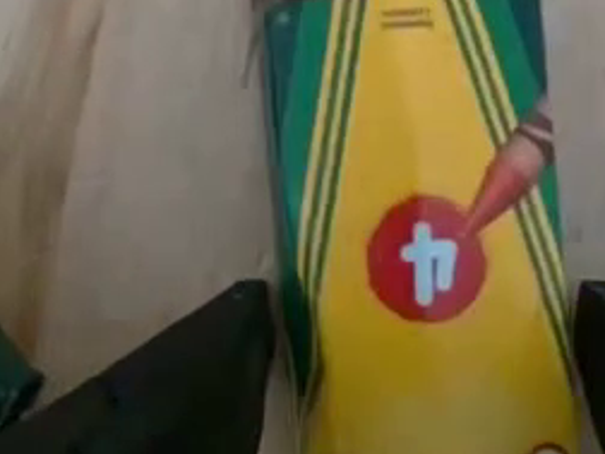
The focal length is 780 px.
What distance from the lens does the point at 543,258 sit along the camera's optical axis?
9.5cm

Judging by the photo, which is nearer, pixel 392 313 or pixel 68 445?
pixel 68 445

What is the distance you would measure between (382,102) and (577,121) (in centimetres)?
3.5

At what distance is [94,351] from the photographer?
11.2cm

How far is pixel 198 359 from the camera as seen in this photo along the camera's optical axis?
0.080m

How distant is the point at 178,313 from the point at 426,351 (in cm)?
3.7

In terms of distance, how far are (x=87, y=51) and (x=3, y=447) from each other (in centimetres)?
6.5

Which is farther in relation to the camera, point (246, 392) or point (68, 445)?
point (246, 392)

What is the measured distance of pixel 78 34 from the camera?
112mm

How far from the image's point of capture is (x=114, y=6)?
11.2 cm

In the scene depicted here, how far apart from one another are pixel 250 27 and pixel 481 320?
0.173 feet

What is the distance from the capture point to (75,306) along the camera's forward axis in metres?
0.112

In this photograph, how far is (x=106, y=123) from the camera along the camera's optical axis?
11.2cm

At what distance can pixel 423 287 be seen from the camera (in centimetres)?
9.4

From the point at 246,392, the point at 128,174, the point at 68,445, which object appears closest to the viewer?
the point at 68,445

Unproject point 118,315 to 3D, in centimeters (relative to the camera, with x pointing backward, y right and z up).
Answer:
(-11.2, -2.6, -1.2)

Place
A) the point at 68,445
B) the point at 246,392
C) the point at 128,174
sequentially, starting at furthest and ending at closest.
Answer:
the point at 128,174 > the point at 246,392 > the point at 68,445

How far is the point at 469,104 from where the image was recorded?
0.309 ft

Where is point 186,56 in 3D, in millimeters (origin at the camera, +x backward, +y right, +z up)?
(-112, -17, 25)

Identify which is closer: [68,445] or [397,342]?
[68,445]

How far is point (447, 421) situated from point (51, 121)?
6.8 centimetres

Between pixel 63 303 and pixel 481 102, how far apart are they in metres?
0.064

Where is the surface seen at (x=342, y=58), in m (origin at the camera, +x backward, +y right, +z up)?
(-0.095, 0.005, 0.021)
